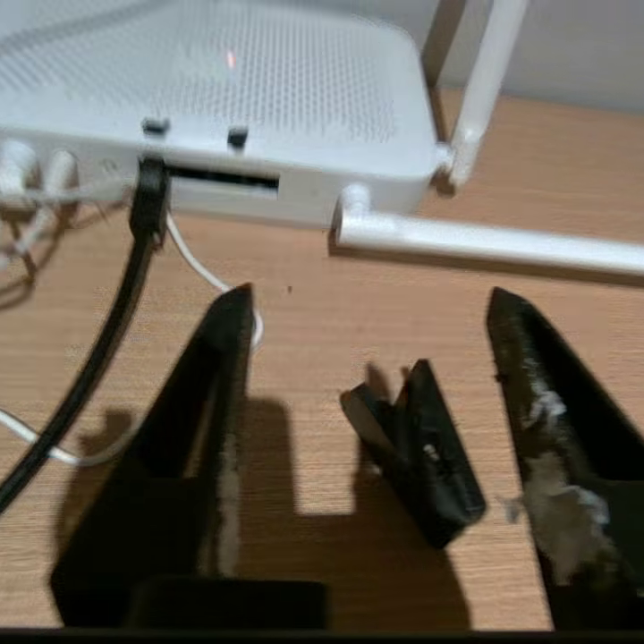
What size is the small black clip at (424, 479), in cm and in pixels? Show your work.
Physical size ≈ 4.4 cm
Edges: (394, 405), (449, 540)
Apparent size = √((449 - 394)² + (540 - 405)²) = 146 px
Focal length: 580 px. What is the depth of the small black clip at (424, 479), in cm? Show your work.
Depth = focal length · physical size / apparent size = 580 · 4.4 / 146 = 17.5 cm
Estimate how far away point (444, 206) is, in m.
0.277
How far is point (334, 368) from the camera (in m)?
0.214
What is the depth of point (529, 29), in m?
0.355
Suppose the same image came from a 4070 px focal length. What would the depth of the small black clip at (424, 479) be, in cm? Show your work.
Depth = focal length · physical size / apparent size = 4070 · 4.4 / 146 = 122.7 cm
